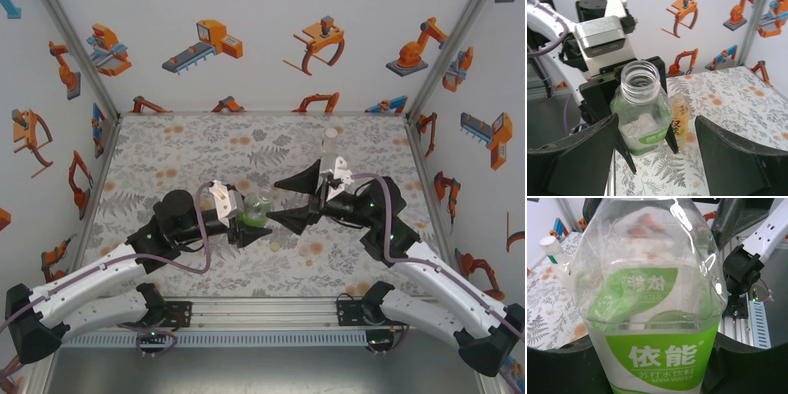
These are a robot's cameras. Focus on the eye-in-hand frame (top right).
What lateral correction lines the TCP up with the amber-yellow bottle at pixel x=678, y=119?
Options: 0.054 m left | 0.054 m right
0.054 m right
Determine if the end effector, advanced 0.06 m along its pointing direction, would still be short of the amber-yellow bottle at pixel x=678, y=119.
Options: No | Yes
Yes
